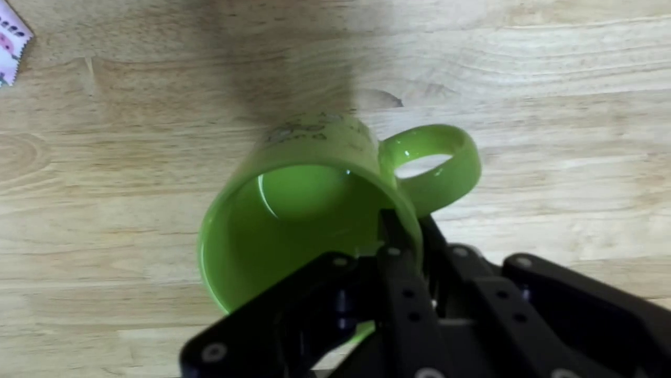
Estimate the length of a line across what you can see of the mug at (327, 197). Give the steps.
Actual span ≈ 12.5 cm
Opposite edges: (200, 228), (479, 162)
Span in pixels = √((479 − 200)² + (228 − 162)²) = 287 px
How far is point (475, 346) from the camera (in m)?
0.089
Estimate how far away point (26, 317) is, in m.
0.376
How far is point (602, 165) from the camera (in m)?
0.310
